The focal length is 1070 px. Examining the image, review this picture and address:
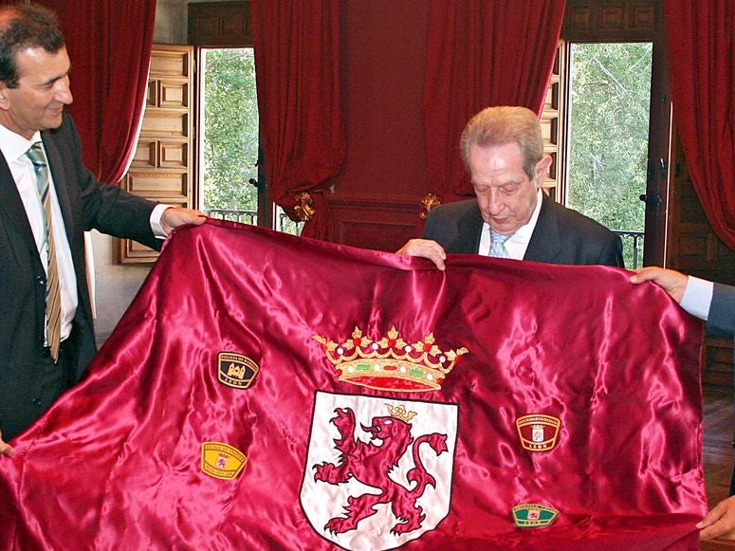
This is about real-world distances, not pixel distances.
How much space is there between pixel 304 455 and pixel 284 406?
5.5 inches

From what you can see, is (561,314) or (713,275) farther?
(713,275)

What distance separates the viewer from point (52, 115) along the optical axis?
8.50 feet

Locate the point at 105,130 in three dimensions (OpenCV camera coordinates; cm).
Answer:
(-200, -111, 834)

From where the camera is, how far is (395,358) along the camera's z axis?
101 inches

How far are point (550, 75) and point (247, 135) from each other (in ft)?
11.0

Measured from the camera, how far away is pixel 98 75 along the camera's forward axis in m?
8.44

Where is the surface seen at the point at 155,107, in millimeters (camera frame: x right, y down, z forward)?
(-1673, -1325, 8561)

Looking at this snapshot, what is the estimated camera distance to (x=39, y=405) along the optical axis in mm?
2620

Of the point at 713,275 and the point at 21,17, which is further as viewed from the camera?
the point at 713,275

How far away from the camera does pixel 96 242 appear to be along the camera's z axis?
8.75 meters

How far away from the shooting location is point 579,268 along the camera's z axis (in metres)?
2.61

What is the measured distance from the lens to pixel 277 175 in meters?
7.53

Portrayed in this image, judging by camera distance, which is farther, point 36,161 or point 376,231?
point 376,231

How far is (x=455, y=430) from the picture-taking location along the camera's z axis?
8.16 ft

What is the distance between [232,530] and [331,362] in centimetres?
46

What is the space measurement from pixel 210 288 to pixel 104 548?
0.66 meters

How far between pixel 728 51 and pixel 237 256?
428cm

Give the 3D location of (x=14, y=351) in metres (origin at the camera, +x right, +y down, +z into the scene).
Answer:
(-0.82, 0.18, 2.54)

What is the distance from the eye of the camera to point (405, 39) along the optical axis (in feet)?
23.3

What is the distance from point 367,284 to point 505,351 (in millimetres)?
379

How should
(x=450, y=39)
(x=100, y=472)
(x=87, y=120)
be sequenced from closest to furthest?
(x=100, y=472), (x=450, y=39), (x=87, y=120)

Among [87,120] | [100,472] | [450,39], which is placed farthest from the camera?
[87,120]
